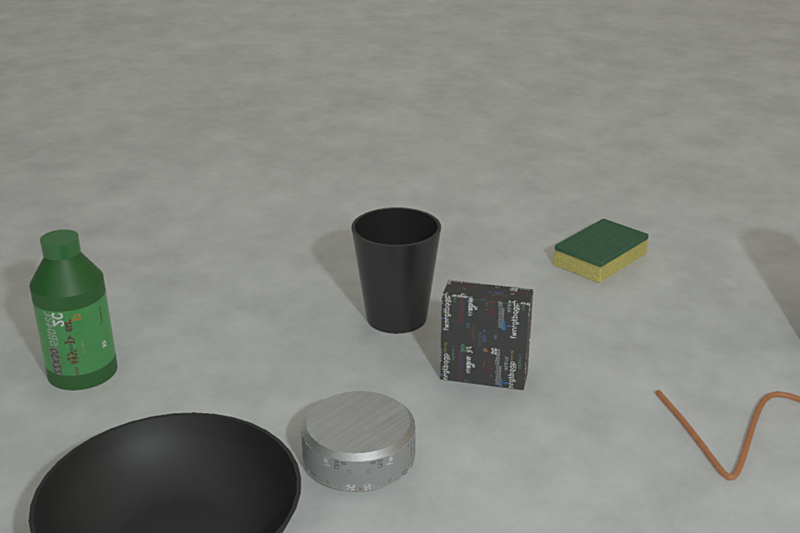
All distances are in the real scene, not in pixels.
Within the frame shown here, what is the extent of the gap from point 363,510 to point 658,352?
32.7 centimetres

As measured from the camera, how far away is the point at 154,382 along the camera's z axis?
0.875 m

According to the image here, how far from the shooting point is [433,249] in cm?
91.2

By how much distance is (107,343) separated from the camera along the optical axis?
2.848 feet

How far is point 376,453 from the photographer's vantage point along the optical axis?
73.6 centimetres

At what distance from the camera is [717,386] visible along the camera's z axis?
86.7cm

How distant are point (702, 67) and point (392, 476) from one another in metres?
1.128

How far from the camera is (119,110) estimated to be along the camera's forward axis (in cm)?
148.0

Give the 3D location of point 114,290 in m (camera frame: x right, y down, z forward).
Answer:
(-0.280, 0.023, 1.016)

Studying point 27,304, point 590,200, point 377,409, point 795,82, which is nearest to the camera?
point 377,409

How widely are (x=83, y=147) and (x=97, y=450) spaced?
70.6 centimetres

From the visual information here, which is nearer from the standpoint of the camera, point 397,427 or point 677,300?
point 397,427

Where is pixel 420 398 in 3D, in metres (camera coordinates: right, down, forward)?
(0.017, 0.109, 0.854)

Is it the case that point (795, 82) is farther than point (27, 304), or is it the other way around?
point (795, 82)

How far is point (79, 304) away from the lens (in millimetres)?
831

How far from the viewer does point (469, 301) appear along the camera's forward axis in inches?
32.87

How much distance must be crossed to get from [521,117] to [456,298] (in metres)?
0.667
